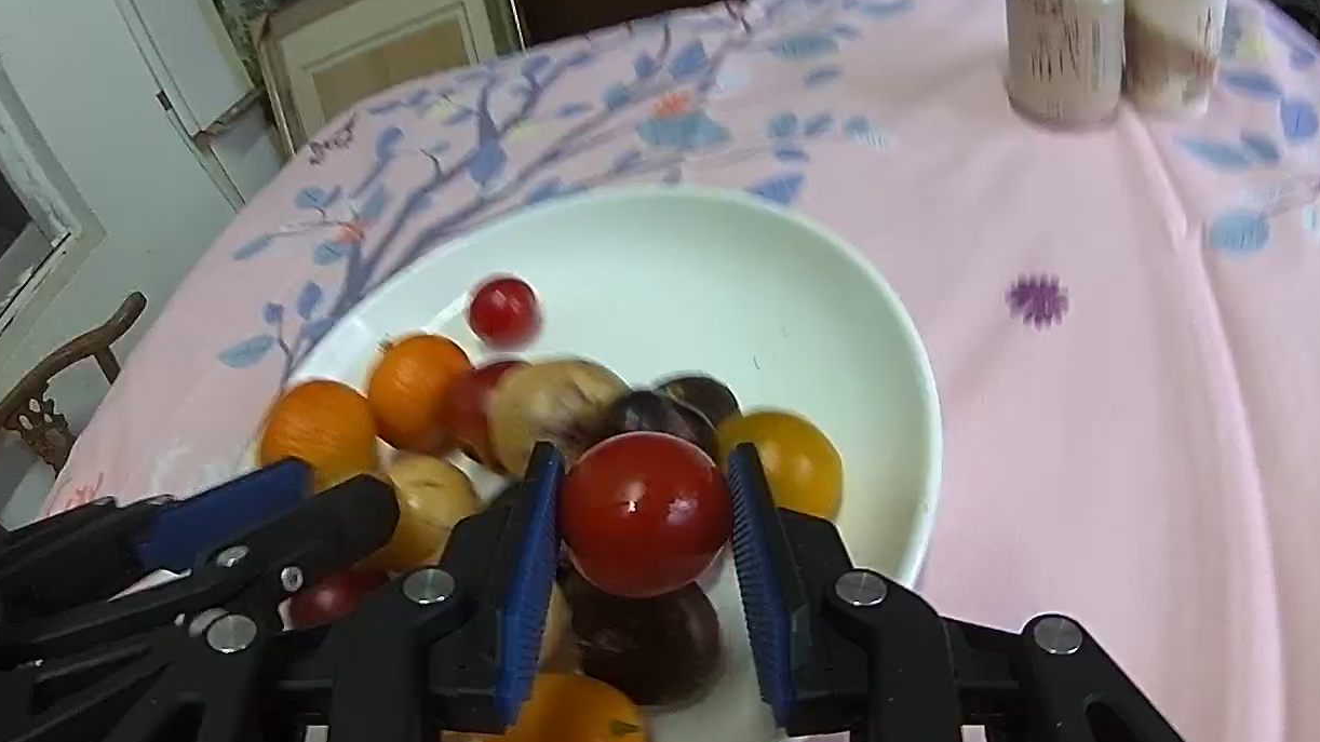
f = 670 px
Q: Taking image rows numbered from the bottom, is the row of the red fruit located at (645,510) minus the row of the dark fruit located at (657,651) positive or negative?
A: positive
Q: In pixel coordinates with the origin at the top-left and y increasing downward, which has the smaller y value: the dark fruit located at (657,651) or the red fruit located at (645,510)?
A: the red fruit
